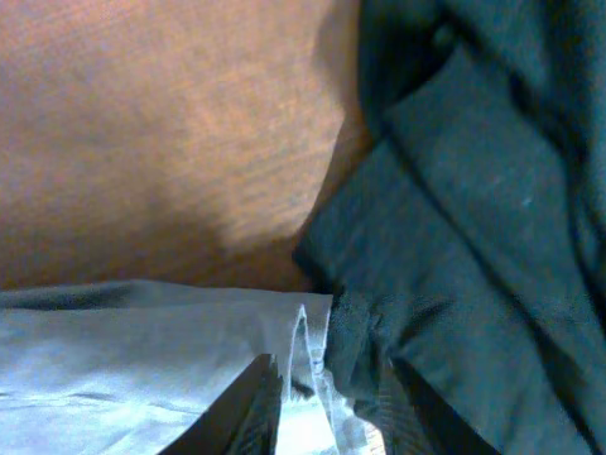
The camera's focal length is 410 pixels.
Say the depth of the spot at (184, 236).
about 0.170 meters
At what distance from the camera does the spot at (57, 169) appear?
about 0.161 meters
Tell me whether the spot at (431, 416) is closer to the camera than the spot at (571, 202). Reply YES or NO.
YES
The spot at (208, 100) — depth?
about 0.163 meters
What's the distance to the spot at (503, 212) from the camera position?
about 0.159 meters
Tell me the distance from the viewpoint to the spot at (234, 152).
about 0.167 meters
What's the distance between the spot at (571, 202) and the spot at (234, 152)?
about 0.140 meters
